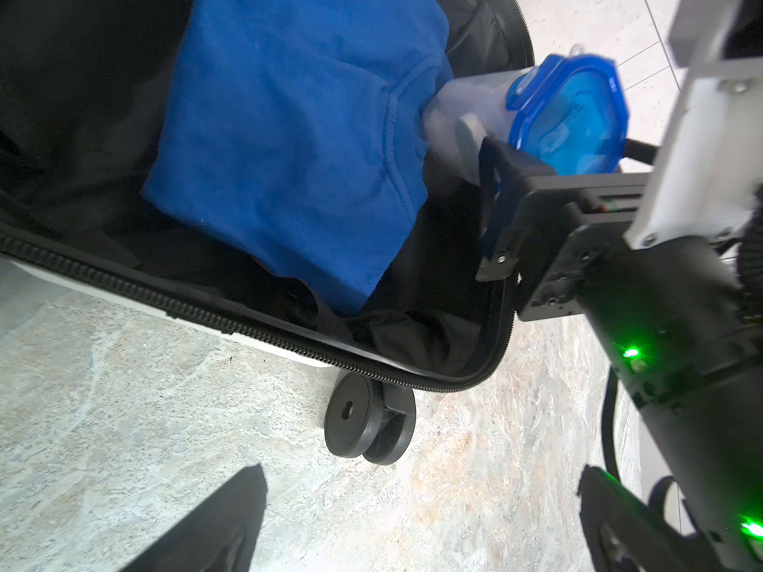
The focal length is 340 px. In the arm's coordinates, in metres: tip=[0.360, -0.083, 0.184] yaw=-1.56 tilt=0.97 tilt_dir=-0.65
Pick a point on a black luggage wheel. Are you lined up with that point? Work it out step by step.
Black luggage wheel: at (370, 412)
Spot straight below the gripper: (238, 424)
Gap right in the picture ≈ 0.063 m
Gap up in the picture ≈ 0.006 m
Picture right, in the arm's axes = (cos(yaw), sin(yaw)) = (cos(-1.56), sin(-1.56)) = (0.011, -1.000)
Picture up, in the arm's axes = (-sin(yaw), cos(yaw)) = (1.000, 0.011)
Move = gap right × picture right + gap up × picture up = 0.063 × (0.011, -1.000) + 0.006 × (1.000, 0.011) = (0.007, -0.063) m
Target = tip + move = (0.360, -0.083) + (0.007, -0.063) = (0.367, -0.146) m
Length of the move = √(0.007² + (-0.063)²) = 0.063 m
Lined up (within 0.02 m)? 0.063 ≥ 0.02, so no
